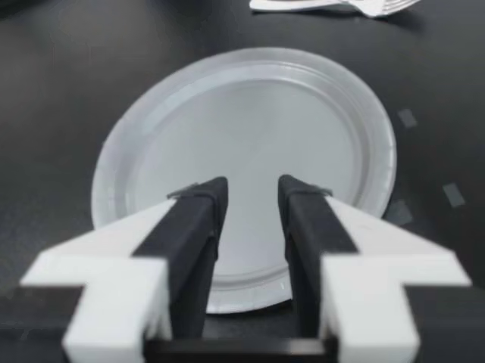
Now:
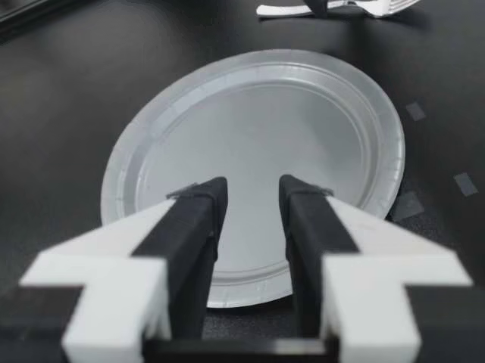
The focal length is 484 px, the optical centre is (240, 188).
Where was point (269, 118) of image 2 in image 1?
[262, 119]
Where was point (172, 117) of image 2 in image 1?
[164, 114]
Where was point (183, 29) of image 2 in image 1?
[175, 20]
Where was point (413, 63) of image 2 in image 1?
[406, 68]
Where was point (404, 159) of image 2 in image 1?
[395, 168]
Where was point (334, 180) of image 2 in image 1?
[326, 186]
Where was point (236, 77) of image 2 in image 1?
[229, 74]
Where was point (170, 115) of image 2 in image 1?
[161, 112]
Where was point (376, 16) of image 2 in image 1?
[370, 16]
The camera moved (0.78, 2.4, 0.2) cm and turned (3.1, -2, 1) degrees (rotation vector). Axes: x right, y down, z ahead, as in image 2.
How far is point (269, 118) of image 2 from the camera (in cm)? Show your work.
In image 1: (262, 119)
Lens distortion: small
Corrected for the turn = (262, 119) rotated by (-3.1, 2, -1) degrees = (278, 145)
Parallax in y = 145 − 118 = 27 px
Pixels from centre = 145 − 188 = -43 px
Depth = (focal length × move down − pixels from centre × move ahead) / parallax = (484 × 2.4 − (-43) × 0.2) / 27 = (1161.6 − (-8.6)) / 27 = 1170.2 / 27 = 43.3 cm
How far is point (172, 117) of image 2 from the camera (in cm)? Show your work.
In image 1: (164, 114)
Lens distortion: small
Corrected for the turn = (164, 114) rotated by (-3.1, 2, -1) degrees = (181, 142)
Parallax in y = 142 − 117 = 25 px
Pixels from centre = 142 − 188 = -46 px
Depth = (focal length × move down − pixels from centre × move ahead) / parallax = (484 × 2.4 − (-46) × 0.2) / 25 = (1161.6 − (-9.2)) / 25 = 1170.8 / 25 = 46.8 cm
